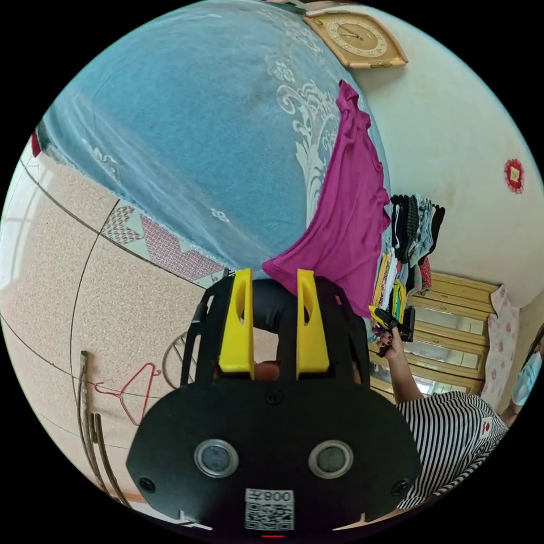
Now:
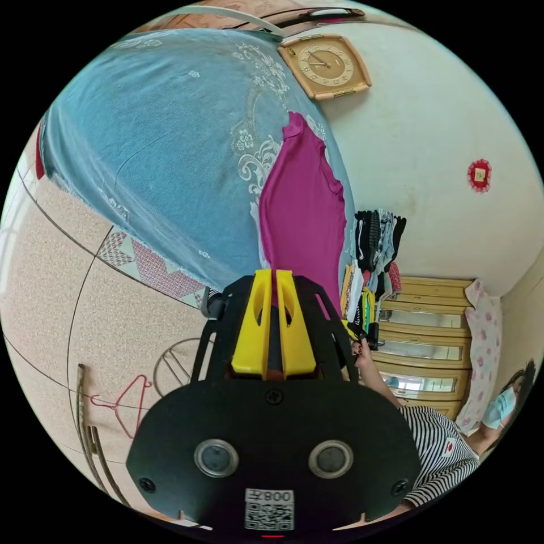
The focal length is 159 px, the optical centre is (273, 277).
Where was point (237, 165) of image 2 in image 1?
[275, 91]
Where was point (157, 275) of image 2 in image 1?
[169, 254]
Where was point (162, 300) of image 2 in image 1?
[174, 282]
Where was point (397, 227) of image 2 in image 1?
[436, 217]
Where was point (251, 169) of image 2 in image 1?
[295, 104]
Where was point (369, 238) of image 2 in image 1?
[407, 225]
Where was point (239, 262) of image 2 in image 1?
[275, 231]
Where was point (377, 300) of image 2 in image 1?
[406, 295]
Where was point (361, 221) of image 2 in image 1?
[398, 206]
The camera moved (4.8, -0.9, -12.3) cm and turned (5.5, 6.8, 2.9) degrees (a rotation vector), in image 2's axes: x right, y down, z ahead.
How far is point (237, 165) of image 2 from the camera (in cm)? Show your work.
In image 1: (275, 91)
Lens distortion: too large to triangulate
Estimated depth ~ 26.3 cm
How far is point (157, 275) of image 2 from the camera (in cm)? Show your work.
In image 1: (169, 254)
Lens distortion: too large to triangulate
Estimated depth ~ 72.6 cm
